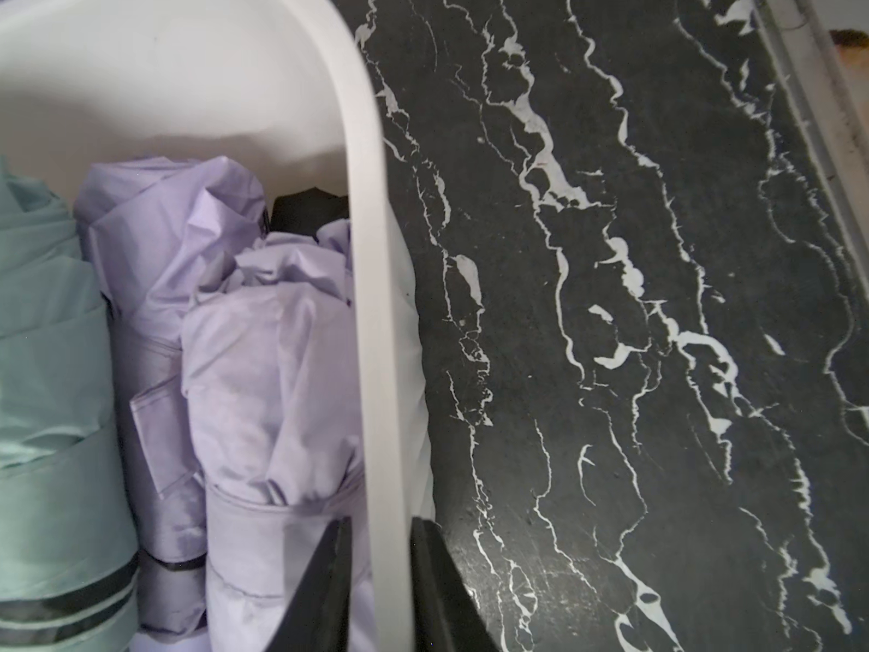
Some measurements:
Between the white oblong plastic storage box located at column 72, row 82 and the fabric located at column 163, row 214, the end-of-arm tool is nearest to the fabric.
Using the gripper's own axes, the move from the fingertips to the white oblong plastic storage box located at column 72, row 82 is 8.3 cm to the left, 9.9 cm up and 5.0 cm forward.
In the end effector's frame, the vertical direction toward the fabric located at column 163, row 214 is up.
